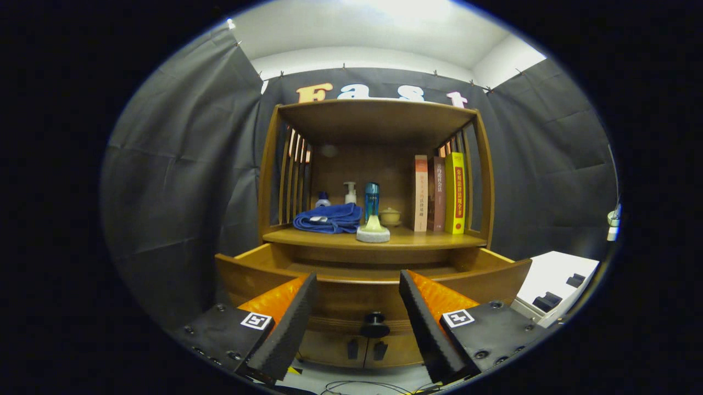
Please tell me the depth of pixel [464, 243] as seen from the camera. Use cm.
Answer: 36.2 cm
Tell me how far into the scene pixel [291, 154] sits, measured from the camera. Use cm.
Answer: 56.9 cm
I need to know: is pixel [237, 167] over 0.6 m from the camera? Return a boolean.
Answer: True
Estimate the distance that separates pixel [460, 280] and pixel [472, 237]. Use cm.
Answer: 27.9 cm
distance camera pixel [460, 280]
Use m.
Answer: 0.195 m
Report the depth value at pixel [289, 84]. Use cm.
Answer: 121.9 cm
